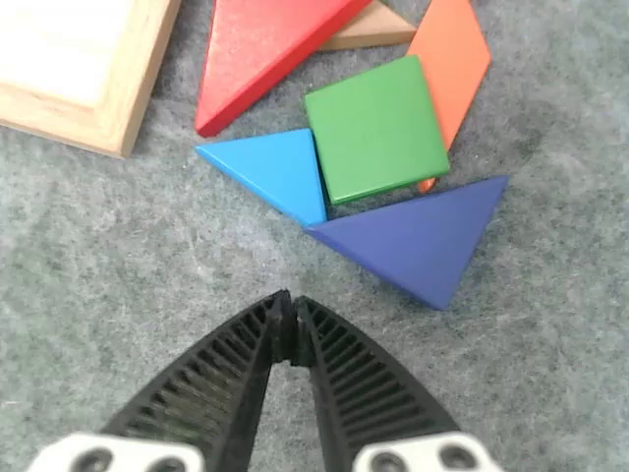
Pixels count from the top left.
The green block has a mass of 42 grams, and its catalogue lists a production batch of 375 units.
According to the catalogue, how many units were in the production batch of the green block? The production batch of the green block was 375 units.
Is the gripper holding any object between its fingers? No, it is not.
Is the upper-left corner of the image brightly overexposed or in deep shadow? Brightly overexposed
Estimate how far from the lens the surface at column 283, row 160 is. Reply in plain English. Seen from the camera, the surface at column 283, row 160 lies at a depth of 0.128 m.
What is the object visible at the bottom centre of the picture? A black, ribbed two-fingered gripper
